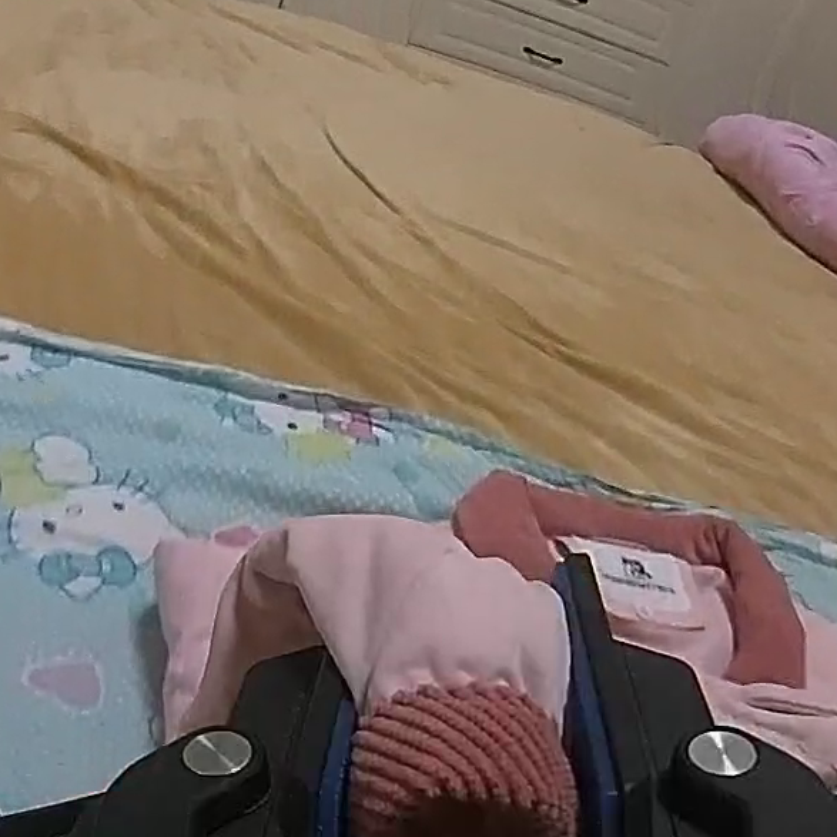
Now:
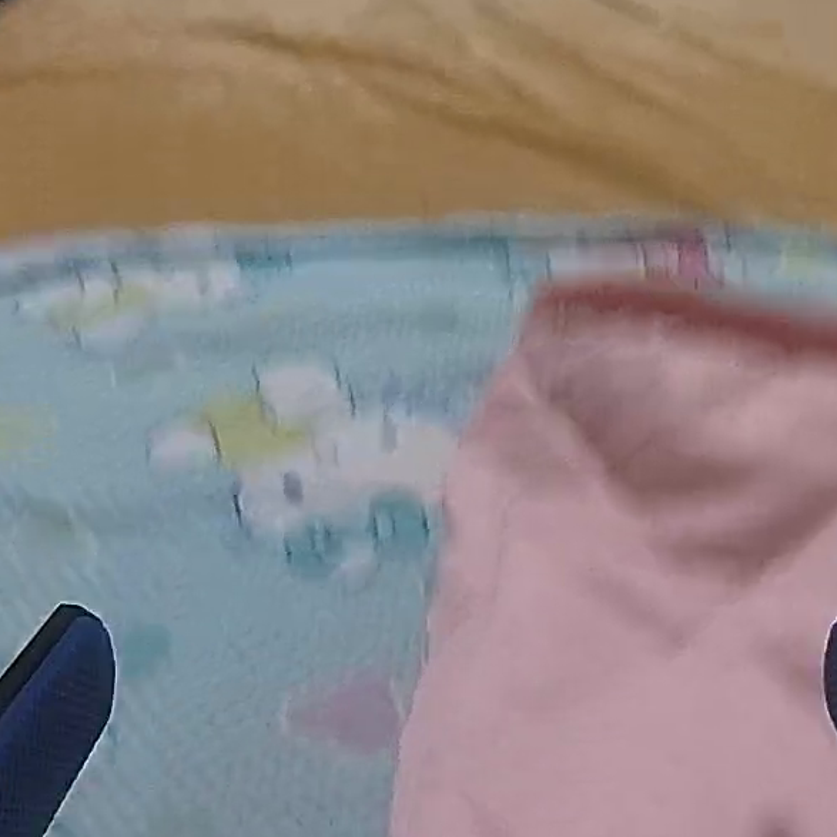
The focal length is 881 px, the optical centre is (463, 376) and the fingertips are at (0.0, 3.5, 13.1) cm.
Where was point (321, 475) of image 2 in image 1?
[69, 521]
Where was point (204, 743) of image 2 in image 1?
out of view
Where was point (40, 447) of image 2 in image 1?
out of view
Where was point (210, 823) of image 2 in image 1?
out of view
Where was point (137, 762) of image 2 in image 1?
out of view
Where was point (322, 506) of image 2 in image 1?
[67, 542]
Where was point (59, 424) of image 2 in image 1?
out of view
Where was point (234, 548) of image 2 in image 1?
[3, 556]
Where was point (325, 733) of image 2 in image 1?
[52, 691]
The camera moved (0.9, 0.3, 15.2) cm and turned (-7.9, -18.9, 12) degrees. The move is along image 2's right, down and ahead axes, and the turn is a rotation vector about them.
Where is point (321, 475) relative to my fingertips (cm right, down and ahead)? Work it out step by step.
In image 1: (69, 521)
Lens distortion: too large to triangulate
Depth by eye ≈ 32.6 cm
Right of the camera = (x − centre x) × depth / focal length = (321 − 463) × 32.6 / 881 = -5.3 cm
Down from the camera = (y − centre y) × depth / focal length = (475 − 376) × 32.6 / 881 = 3.7 cm
Offset = (right, down, depth) − fingertips = (-5.3, 3.7, 32.6) − (0.0, 3.5, 13.1) = (-5.3, 0.2, 19.5) cm
Between the fingers? no
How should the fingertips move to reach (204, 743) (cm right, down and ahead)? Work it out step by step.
In image 1: out of view, so can't triangulate
Depth by eye ≈ 24.3 cm
Right of the camera ≈ -7.9 cm
Down from the camera ≈ 11.2 cm
Offset = (right, down, depth) − fingertips = (-7.9, 11.2, 24.3) − (0.0, 3.5, 13.1) = (-7.9, 7.7, 11.2) cm
Between the fingers? no
